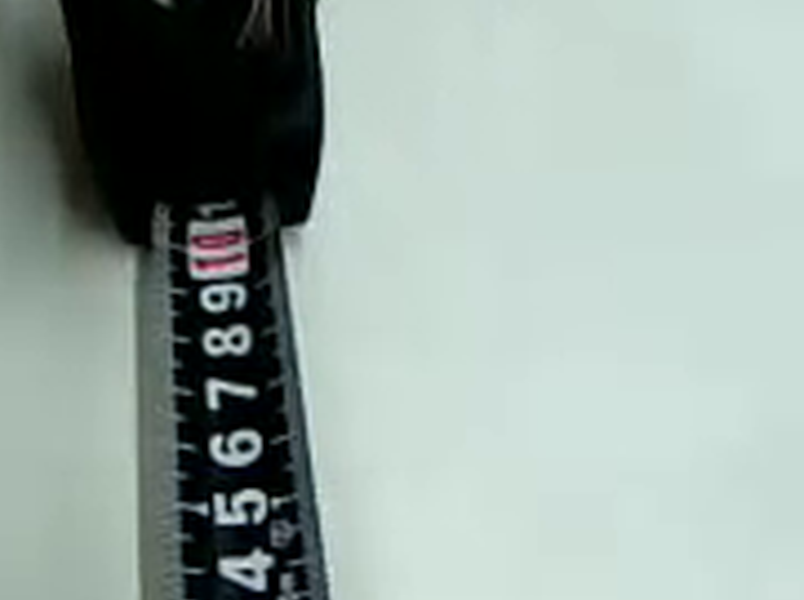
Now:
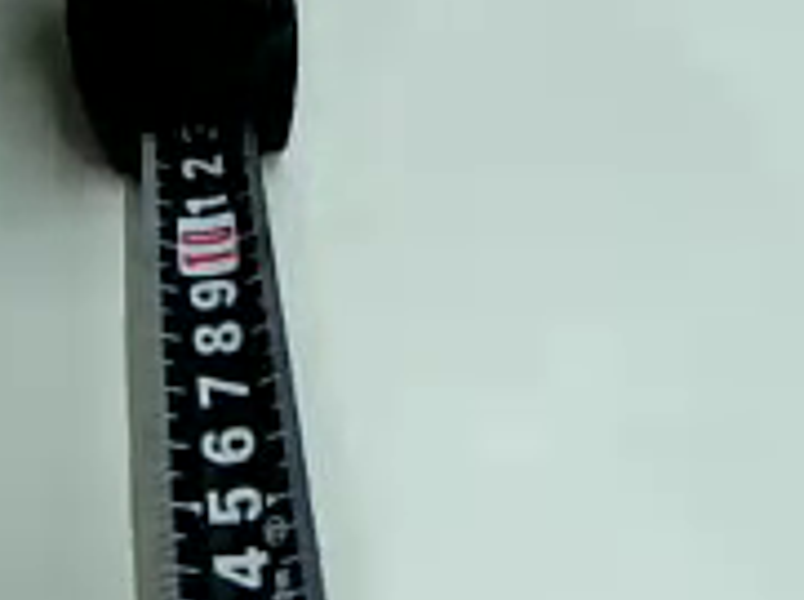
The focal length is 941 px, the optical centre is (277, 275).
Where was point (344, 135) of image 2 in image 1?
[368, 161]
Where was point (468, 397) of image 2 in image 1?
[488, 461]
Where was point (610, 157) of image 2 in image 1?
[638, 205]
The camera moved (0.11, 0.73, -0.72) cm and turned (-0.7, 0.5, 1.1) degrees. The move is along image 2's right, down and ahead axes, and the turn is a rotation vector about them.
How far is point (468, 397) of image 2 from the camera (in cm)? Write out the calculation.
Same point in image 1: (488, 461)
Lens distortion: small
Corrected for the turn = (488, 461) rotated by (0.7, -0.5, -1.1) degrees = (482, 445)
Disparity in y = 445 - 397 = 48 px
Pixels from centre = 445 - 275 = 170 px
Depth = (focal length * move down - pixels from centre * move ahead) / disparity = (941 * 0.73 - 170 * (-0.72)) / 48 = (686.93 - (-122.4)) / 48 = 809.33 / 48 = 16.9 cm
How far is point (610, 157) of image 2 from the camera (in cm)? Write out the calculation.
Same point in image 1: (638, 205)
Lens distortion: too large to triangulate
Depth by eye ~ 19.5 cm
